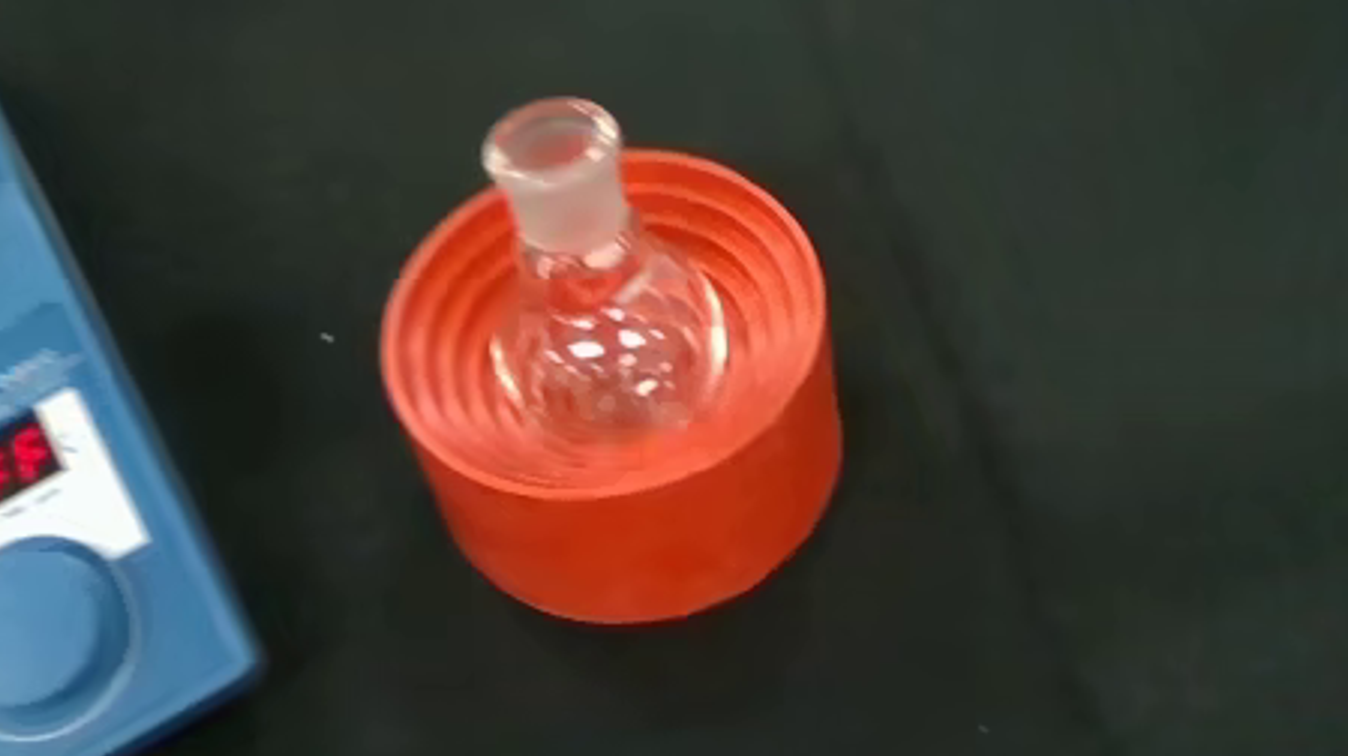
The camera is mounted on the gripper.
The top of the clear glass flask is 9 centimetres above the table.
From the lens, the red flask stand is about 37 centimetres away.
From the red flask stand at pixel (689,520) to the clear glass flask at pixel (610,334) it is 4 centimetres.
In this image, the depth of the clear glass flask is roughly 38 centimetres.
